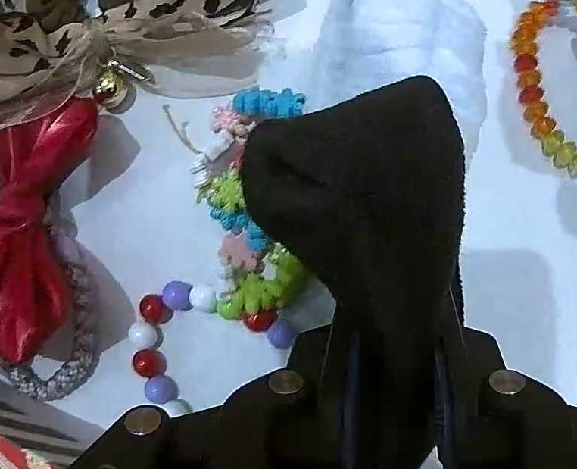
Query: Along the viewing direction, how far away is the leopard bow at x=95, y=29?
[1] 208 millimetres
[2] 440 millimetres
[3] 143 millimetres
[4] 303 millimetres
Result: [3] 143 millimetres
Query: Pixel x=483, y=109 vs pixel x=357, y=297, which is nearer the lens?
[1] pixel x=357, y=297
[2] pixel x=483, y=109
Result: [1] pixel x=357, y=297
Query: Tell me: pixel x=203, y=20 or pixel x=407, y=376, which is nearer the camera?
[1] pixel x=407, y=376
[2] pixel x=203, y=20
Result: [1] pixel x=407, y=376
Query: What's the extra depth of pixel x=296, y=307 beyond pixel x=310, y=458?
[1] 162 millimetres
[2] 112 millimetres
[3] 78 millimetres
Result: [3] 78 millimetres
Query: I'd like to know the distance between the leopard bow at x=95, y=29 and pixel x=171, y=365.
[1] 236 millimetres
[2] 116 millimetres
Result: [2] 116 millimetres
Query: Need depth of pixel x=171, y=365 from the camera.
[1] 150 millimetres
[2] 74 millimetres
Result: [1] 150 millimetres
Query: How far off is pixel x=483, y=109 from pixel x=407, y=376?
[1] 84 millimetres
[2] 43 millimetres
Result: [1] 84 millimetres
